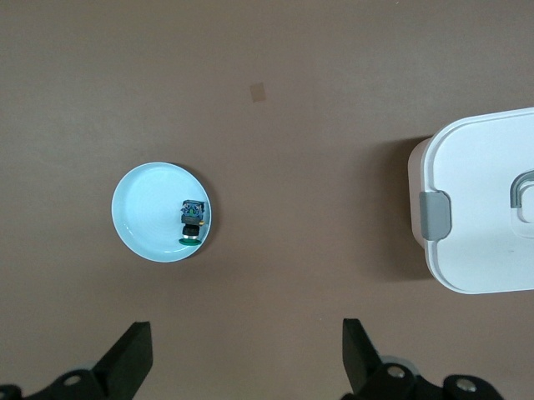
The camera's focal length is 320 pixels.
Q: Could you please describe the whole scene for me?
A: A light blue plate holding a small dark toy-like figure with a green base sits on a plain brownish surface. To the right is a white lidded container with a grey latch and a grey handle, partly cut off by the edge of the photo. Two black gripper fingers reach in from the bottom.
Q: Can you estimate how wide the light blue plate at column 143, row 208 actually is? A rough figure will do.
A: 19 cm
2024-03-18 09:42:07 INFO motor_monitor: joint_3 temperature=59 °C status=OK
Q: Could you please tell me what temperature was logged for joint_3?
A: 59 °C
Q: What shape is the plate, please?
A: The plate is round.
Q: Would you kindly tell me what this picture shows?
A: It shows a small figure lying on a light blue plate and a white lidded container on a brownish surface, with black gripper parts at the bottom edge.
Q: I need to know which is nearer the camera, the light blue plate at column 143, row 208 or the white lidded box at column 484, row 183.
A: The white lidded box
